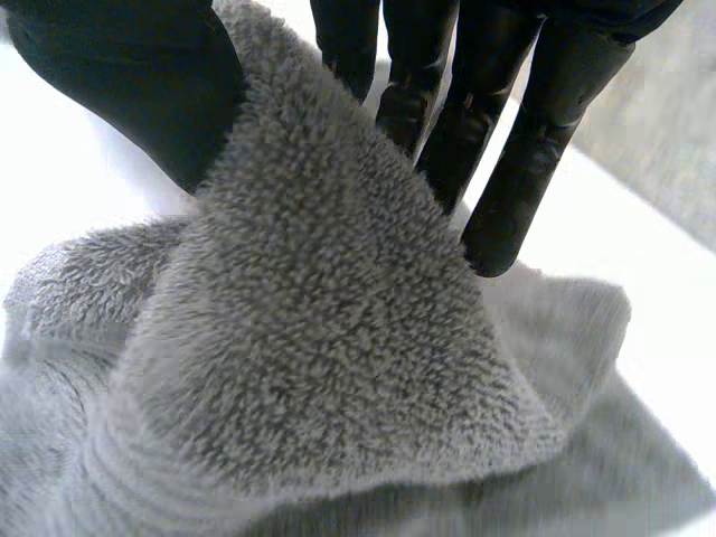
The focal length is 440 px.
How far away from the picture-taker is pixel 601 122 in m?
0.564

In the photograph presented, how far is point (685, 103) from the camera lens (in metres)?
0.494

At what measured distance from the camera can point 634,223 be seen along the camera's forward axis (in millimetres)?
490

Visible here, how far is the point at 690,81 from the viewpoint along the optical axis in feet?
1.598

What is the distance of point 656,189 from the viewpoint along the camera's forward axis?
53.3 cm

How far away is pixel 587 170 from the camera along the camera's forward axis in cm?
54.8

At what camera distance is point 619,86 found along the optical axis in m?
0.539

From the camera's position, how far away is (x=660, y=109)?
0.513 meters
